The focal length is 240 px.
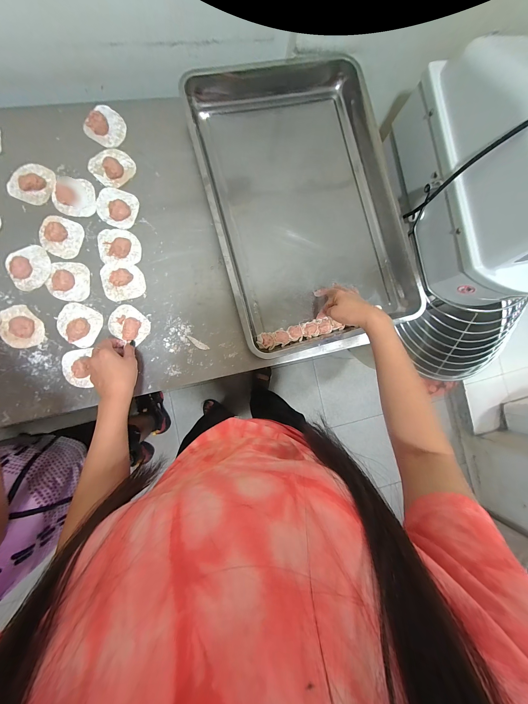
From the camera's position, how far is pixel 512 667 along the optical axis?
117 mm

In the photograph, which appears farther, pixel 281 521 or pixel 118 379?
pixel 118 379

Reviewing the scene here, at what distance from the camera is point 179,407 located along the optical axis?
1200 millimetres

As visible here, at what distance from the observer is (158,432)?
112.3 centimetres

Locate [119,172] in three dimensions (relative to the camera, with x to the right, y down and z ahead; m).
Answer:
(-0.284, -0.350, 0.467)

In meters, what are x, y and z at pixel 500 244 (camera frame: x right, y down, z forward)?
(0.459, -0.209, 0.464)

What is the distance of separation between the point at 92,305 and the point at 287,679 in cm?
56.1

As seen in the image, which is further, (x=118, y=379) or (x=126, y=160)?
(x=126, y=160)

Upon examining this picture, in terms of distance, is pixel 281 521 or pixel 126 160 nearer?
pixel 281 521

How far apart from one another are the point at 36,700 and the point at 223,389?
1.161 meters

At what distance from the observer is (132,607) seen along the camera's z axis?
0.133 m

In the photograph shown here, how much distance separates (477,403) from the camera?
1350 mm

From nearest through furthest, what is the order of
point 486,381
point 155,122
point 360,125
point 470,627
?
1. point 470,627
2. point 155,122
3. point 360,125
4. point 486,381

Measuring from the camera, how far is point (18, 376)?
44.6 centimetres

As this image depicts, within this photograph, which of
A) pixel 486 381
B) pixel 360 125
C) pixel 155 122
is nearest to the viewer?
pixel 155 122

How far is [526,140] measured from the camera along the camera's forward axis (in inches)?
15.58

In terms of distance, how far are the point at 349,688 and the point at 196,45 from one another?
2.900 ft

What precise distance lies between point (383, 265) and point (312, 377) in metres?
0.853

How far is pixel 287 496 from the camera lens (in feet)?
0.566

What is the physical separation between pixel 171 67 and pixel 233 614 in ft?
2.801

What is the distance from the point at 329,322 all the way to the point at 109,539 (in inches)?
17.91

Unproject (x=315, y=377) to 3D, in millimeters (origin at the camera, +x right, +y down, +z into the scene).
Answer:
(287, 140, 1332)

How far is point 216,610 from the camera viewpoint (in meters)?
0.134
